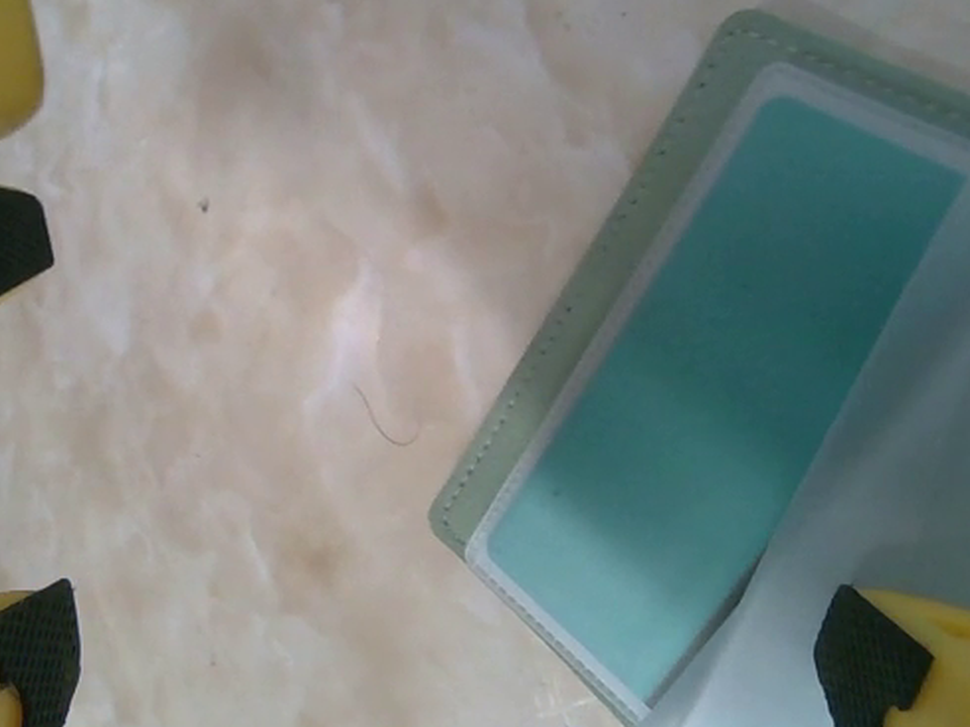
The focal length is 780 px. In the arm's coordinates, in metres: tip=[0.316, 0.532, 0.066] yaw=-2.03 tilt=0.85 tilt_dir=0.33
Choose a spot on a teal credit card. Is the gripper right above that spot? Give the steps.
Teal credit card: at (626, 531)
Where the gripper would land: (594, 580)
Error right in the image ≈ 0.005 m
Error up in the image ≈ 0.008 m
Image right, in the arm's axes = (cos(yaw), sin(yaw)) = (cos(-2.03), sin(-2.03)) = (-0.443, -0.896)
Image up, in the arm's axes = (-sin(yaw), cos(yaw)) = (0.896, -0.443)
Move = error right · image right + error up · image up = 0.005 · (-0.443, -0.896) + 0.008 · (0.896, -0.443) = (0.005, -0.008) m
New position = tip + move = (0.316, 0.532) + (0.005, -0.008) = (0.321, 0.524) m
Distance to move = √(0.005² + (-0.008)²) = 0.009 m
Lined up (within 0.02 m)? 0.009 < 0.02, so yes
